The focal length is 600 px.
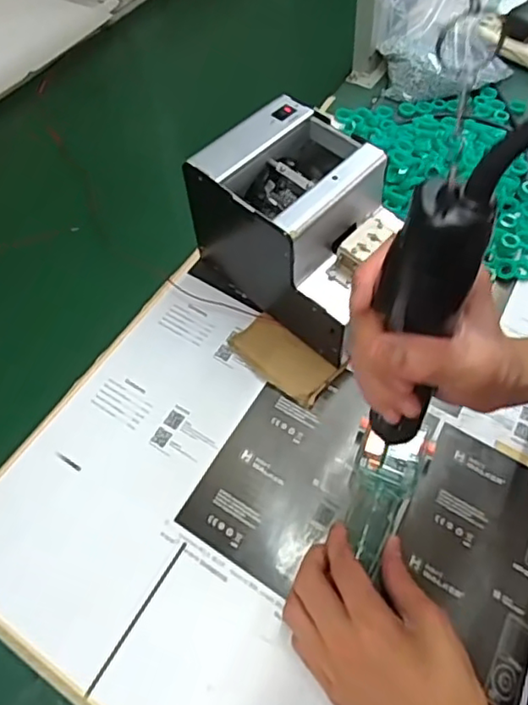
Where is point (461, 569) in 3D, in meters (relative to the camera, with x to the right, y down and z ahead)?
(0.149, 0.153, 0.488)

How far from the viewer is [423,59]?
70.7 cm

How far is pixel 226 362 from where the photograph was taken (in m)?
0.572

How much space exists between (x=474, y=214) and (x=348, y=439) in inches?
12.55

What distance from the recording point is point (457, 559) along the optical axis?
19.38 inches

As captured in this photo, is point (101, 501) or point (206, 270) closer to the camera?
point (101, 501)

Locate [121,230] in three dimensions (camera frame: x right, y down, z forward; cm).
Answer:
(-24.7, -22.3, 104.8)

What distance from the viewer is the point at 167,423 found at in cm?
54.8

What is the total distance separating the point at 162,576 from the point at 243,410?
0.136 m

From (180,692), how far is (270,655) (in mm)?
62

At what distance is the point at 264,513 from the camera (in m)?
0.513

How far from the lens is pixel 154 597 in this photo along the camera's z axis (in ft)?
1.603

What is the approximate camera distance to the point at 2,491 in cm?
52.3

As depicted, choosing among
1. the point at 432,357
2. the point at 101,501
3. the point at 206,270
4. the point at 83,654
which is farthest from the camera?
the point at 206,270

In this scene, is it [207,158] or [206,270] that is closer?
[207,158]

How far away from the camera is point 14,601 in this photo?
1.602 feet

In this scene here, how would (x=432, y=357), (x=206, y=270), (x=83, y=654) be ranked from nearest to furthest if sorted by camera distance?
(x=432, y=357) < (x=83, y=654) < (x=206, y=270)

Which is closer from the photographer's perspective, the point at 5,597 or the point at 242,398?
the point at 5,597

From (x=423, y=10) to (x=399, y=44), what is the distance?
0.185 ft

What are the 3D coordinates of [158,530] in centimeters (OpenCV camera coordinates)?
(-7.8, 12.7, 50.9)

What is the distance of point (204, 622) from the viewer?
0.480 m

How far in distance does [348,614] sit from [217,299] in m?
0.292

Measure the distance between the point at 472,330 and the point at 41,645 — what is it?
36.5 centimetres
